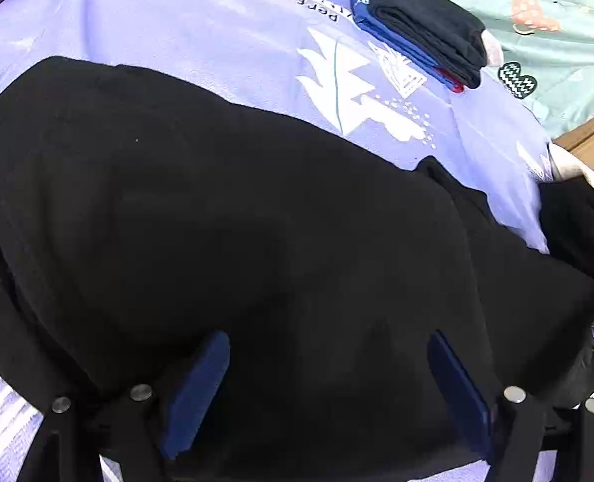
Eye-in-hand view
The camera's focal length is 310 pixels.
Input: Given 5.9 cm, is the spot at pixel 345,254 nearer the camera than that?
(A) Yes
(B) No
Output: (B)
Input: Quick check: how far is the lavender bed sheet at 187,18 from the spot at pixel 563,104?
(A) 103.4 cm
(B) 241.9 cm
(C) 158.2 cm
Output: (A)
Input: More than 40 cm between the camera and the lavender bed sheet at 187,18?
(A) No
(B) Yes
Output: (A)
